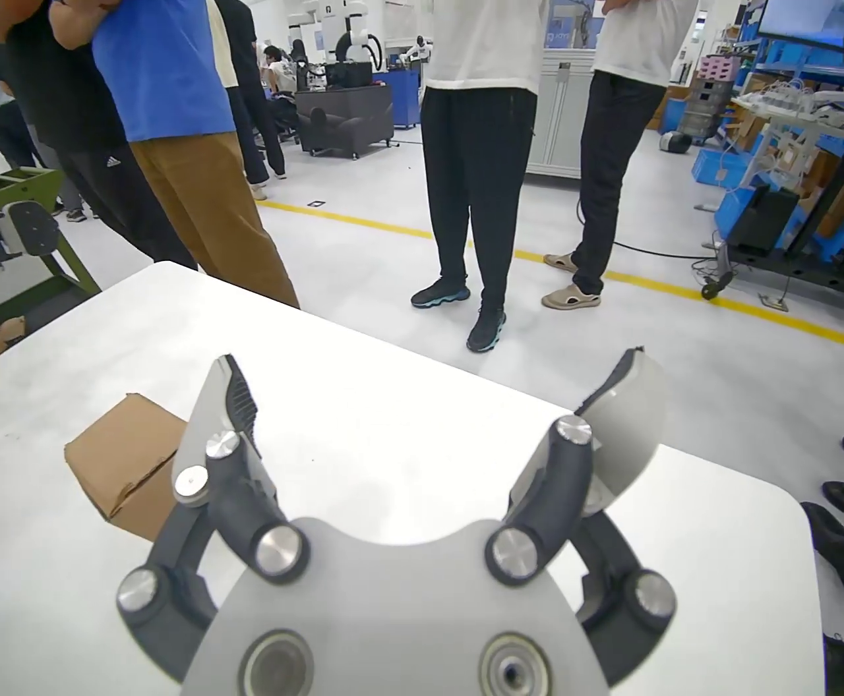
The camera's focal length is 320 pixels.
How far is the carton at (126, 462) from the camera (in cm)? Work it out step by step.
True span ~ 8.4 cm
Endpoints: (99, 511), (159, 406)
Span in the image = sqrt((159 - 99)**2 + (511 - 406)**2) = 121 px
Depth = focal length * true span / span in the image = 320 * 8.4 / 121 = 22.2 cm
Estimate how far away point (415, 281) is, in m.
1.631
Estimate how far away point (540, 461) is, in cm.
7.6
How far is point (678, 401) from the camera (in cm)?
103.0
